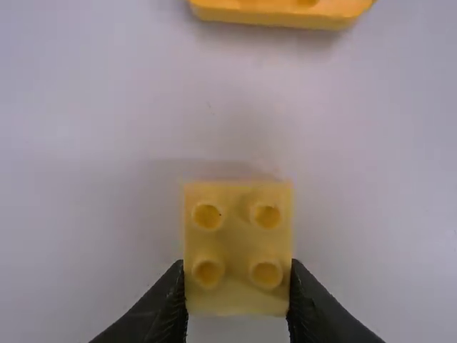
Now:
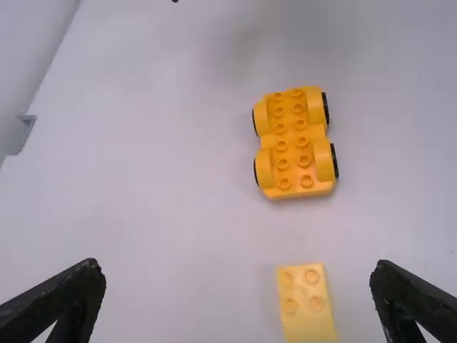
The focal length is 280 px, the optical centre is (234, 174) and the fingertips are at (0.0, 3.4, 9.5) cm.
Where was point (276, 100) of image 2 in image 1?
out of view
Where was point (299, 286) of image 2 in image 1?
[233, 231]
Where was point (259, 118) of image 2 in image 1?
out of view
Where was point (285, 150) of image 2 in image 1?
out of view
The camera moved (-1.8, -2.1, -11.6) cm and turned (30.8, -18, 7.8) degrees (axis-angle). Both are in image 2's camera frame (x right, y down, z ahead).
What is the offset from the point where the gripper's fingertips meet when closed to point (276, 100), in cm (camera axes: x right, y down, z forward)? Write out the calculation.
Match in image 1: out of view, so can't triangulate
Depth ≈ 23.6 cm
Right of the camera = (x - centre x) * depth / focal length = (276 - 234) * 23.6 / 280 = 3.5 cm
Down from the camera = (y - centre y) * depth / focal length = (100 - 174) * 23.6 / 280 = -6.2 cm
Offset = (right, down, depth) - fingertips = (3.5, -6.2, 23.6) - (0.0, 3.4, 9.5) = (3.5, -9.6, 14.1) cm
Between the fingers? no
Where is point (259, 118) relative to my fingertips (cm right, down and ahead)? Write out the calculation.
Match in image 1: out of view, so can't triangulate
Depth ≈ 22.8 cm
Right of the camera = (x - centre x) * depth / focal length = (259 - 234) * 22.8 / 280 = 2.0 cm
Down from the camera = (y - centre y) * depth / focal length = (118 - 174) * 22.8 / 280 = -4.6 cm
Offset = (right, down, depth) - fingertips = (2.0, -4.6, 22.8) - (0.0, 3.4, 9.5) = (2.0, -8.0, 13.3) cm
Between the fingers? no
